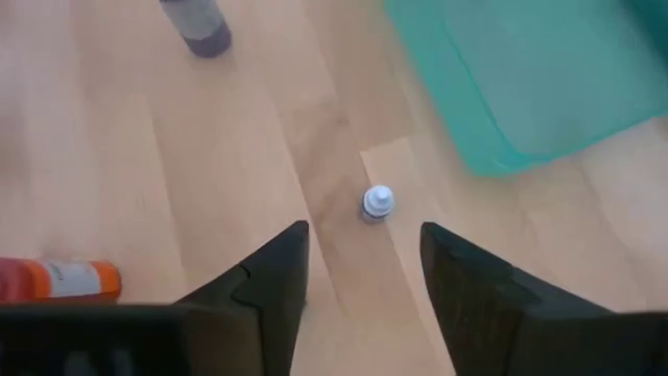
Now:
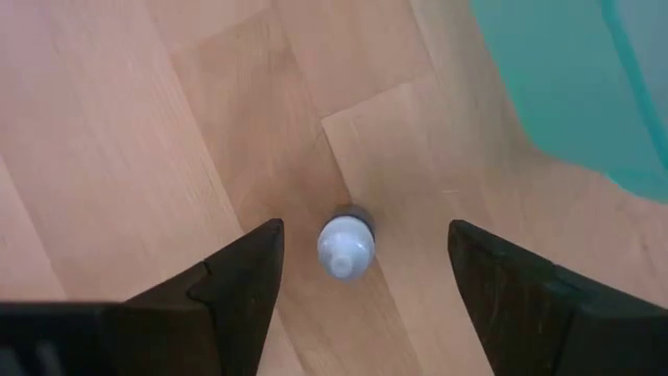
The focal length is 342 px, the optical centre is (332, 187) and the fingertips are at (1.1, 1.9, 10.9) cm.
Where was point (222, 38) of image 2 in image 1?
[308, 107]
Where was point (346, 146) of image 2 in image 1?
[372, 166]
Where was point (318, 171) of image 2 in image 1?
[356, 179]
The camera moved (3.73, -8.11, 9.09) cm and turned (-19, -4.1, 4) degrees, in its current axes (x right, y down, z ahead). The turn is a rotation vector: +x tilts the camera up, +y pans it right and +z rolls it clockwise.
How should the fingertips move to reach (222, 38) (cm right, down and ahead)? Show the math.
Same point in image 1: (308, 107)
Lens distortion: small
Corrected for the turn = (308, 107) rotated by (19, 4.1, -4) degrees = (320, -26)
Disparity in x = 320 − 222 = 98 px
Pixels from centre = 320 − 332 = -12 px
Depth = (focal length × move right − pixels from centre × move ahead) ÷ disparity = (342 × 3.73 − (-12) × 9.09) ÷ 98 = (1275.66 − (-109.08)) ÷ 98 = 1384.74 ÷ 98 = 14.1 cm
Right of the camera = (x − centre x) × depth ÷ focal length = (222 − 332) × 14.1 ÷ 342 = -4.5 cm
Down from the camera = (y − centre y) × depth ÷ focal length = (38 − 187) × 14.1 ÷ 342 = -6.1 cm
From the fingertips = (right, down, depth) − fingertips = (-4.5, -6.1, 14.1) − (1.1, 1.9, 10.9) = (-5.6, -8.0, 3.2) cm
Between the fingers? no
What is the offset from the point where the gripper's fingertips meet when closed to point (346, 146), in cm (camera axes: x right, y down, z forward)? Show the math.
Same point in image 1: (372, 166)
Lens distortion: small
Corrected for the turn = (372, 166) rotated by (19, 4.1, -4) degrees = (396, 40)
Disparity in y = 40 − 146 = -106 px
Pixels from centre = 40 − 187 = -147 px
Depth = (focal length × move down − pixels from centre × move ahead) ÷ disparity = (342 × (-8.11) − (-147) × 9.09) ÷ (-106) = (-2773.62 − (-1336.23)) ÷ (-106) = -1437.39 ÷ (-106) = 13.6 cm
Right of the camera = (x − centre x) × depth ÷ focal length = (346 − 332) × 13.6 ÷ 342 = 0.6 cm
Down from the camera = (y − centre y) × depth ÷ focal length = (146 − 187) × 13.6 ÷ 342 = -1.6 cm
From the fingertips = (right, down, depth) − fingertips = (0.6, -1.6, 13.6) − (1.1, 1.9, 10.9) = (-0.5, -3.5, 2.7) cm
Between the fingers? no
